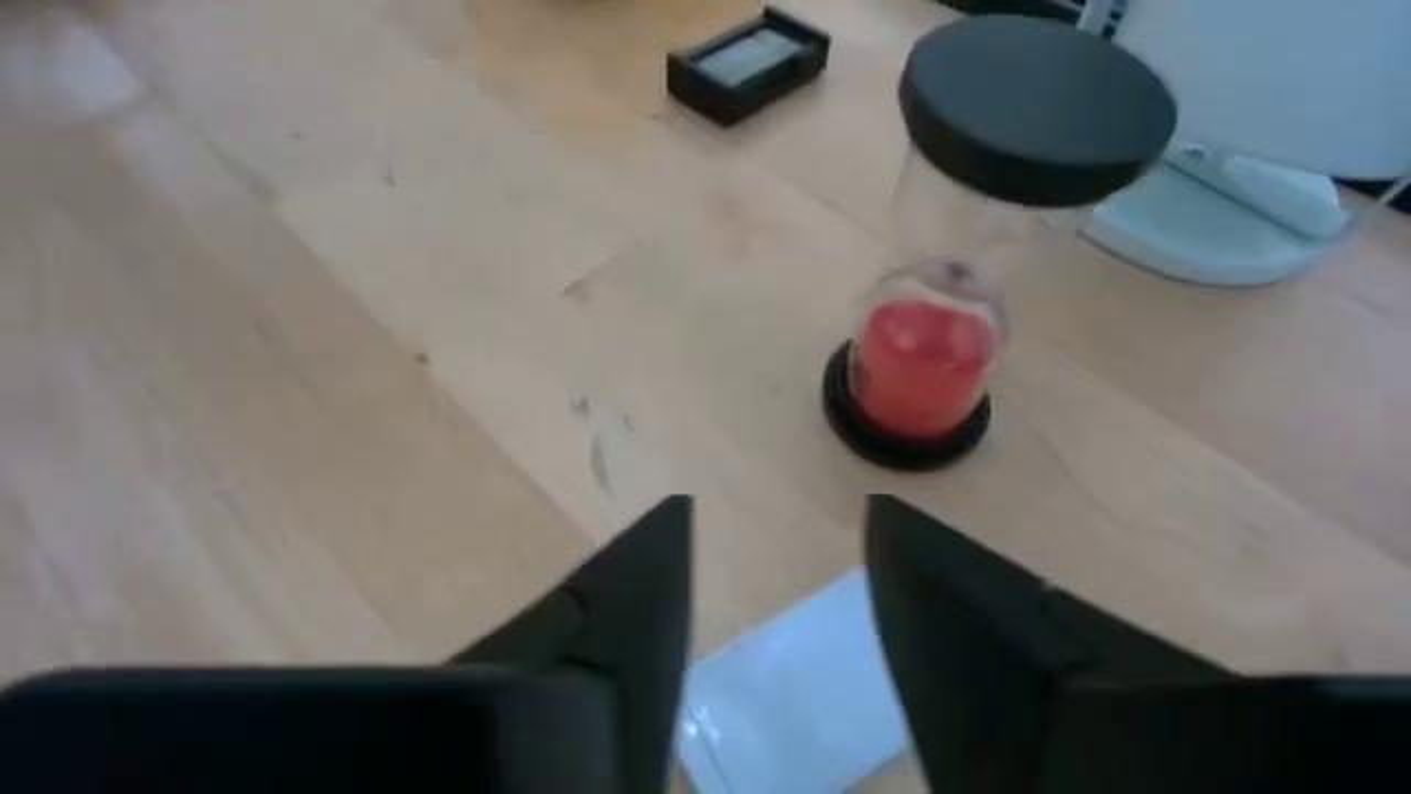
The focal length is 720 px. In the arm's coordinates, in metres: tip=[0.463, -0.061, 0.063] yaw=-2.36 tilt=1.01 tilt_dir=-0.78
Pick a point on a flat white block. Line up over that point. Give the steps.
Flat white block: pixel (799, 704)
Spot straight below the gripper: (760, 635)
Error right in the image ≈ 0.007 m
Error up in the image ≈ -0.014 m
Image right, in the arm's axes = (cos(yaw), sin(yaw)) = (cos(-2.36), sin(-2.36)) = (-0.710, -0.704)
Image up, in the arm's axes = (-sin(yaw), cos(yaw)) = (0.704, -0.710)
Move = error right * image right + error up * image up = 0.007 * (-0.710, -0.704) + (-0.014) * (0.704, -0.710) = (-0.015, 0.005) m
New position = tip + move = (0.463, -0.061) + (-0.015, 0.005) = (0.448, -0.056) m
Distance to move = sqrt((-0.015)^2 + 0.005^2) = 0.016 m
Lined up already (within 0.02 m)? 0.016 < 0.02, so yes
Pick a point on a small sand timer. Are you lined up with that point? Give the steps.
Small sand timer: pixel (949, 263)
Spot straight below the gripper: (760, 635)
Error right in the image ≈ 0.038 m
Error up in the image ≈ 0.058 m
Image right, in the arm's axes = (cos(yaw), sin(yaw)) = (cos(-2.36), sin(-2.36)) = (-0.710, -0.704)
Image up, in the arm's axes = (-sin(yaw), cos(yaw)) = (0.704, -0.710)
Move = error right * image right + error up * image up = 0.038 * (-0.710, -0.704) + 0.058 * (0.704, -0.710) = (0.014, -0.068) m
New position = tip + move = (0.463, -0.061) + (0.014, -0.068) = (0.477, -0.129) m
Distance to move = sqrt(0.014^2 + (-0.068)^2) = 0.069 m
Lined up (within 0.02 m)? 0.069 >= 0.02, so no
